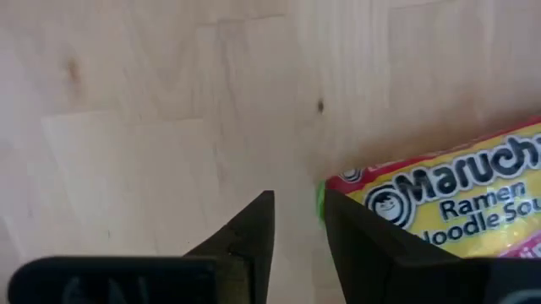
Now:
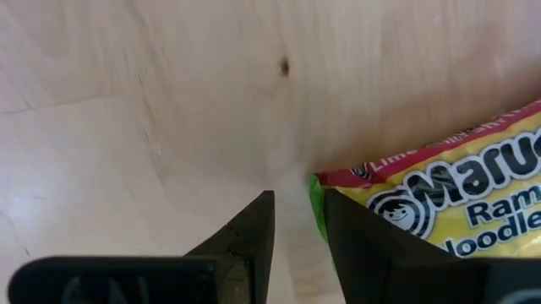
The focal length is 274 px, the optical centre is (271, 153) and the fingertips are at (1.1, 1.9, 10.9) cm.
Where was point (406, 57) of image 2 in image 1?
[407, 103]
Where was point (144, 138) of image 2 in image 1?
[213, 150]
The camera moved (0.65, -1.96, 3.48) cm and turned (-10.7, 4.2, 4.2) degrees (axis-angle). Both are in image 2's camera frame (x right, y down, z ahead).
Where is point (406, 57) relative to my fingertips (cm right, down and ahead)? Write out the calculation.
In image 1: (407, 103)
Lens distortion: small
With the camera's turn undone = (407, 103) rotated by (10.7, -4.2, -4.2) degrees = (384, 41)
Disparity in x = 384 − 406 = -22 px
Pixels from centre = 384 − 271 = 113 px
Depth = (focal length × move right − pixels from centre × move ahead) ÷ disparity = (274 × 0.65 − 113 × 3.48) ÷ (-22) = (178.1 − 393.24) ÷ (-22) = -215.14 ÷ (-22) = 9.8 cm
Right of the camera = (x − centre x) × depth ÷ focal length = (406 − 271) × 9.8 ÷ 274 = 4.8 cm
Down from the camera = (y − centre y) × depth ÷ focal length = (57 − 153) × 9.8 ÷ 274 = -3.4 cm
Offset = (right, down, depth) − fingertips = (4.8, -3.4, 9.8) − (1.1, 1.9, 10.9) = (3.7, -5.3, -1.1) cm
Between the fingers? no
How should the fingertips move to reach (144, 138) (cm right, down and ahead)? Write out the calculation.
In image 1: (213, 150)
Lens distortion: small
With the camera's turn undone = (213, 150) rotated by (10.7, -4.2, -4.2) degrees = (188, 103)
Disparity in x = 188 − 144 = 44 px
Pixels from centre = 188 − 271 = -83 px
Depth = (focal length × move right − pixels from centre × move ahead) ÷ disparity = (274 × 0.65 − (-83) × 3.48) ÷ 44 = (178.1 − (-288.84)) ÷ 44 = 466.94 ÷ 44 = 10.6 cm
Right of the camera = (x − centre x) × depth ÷ focal length = (144 − 271) × 10.6 ÷ 274 = -4.9 cm
Down from the camera = (y − centre y) × depth ÷ focal length = (138 − 153) × 10.6 ÷ 274 = -0.6 cm
Offset = (right, down, depth) − fingertips = (-4.9, -0.6, 10.6) − (1.1, 1.9, 10.9) = (-6.0, -2.5, -0.3) cm
Between the fingers? no
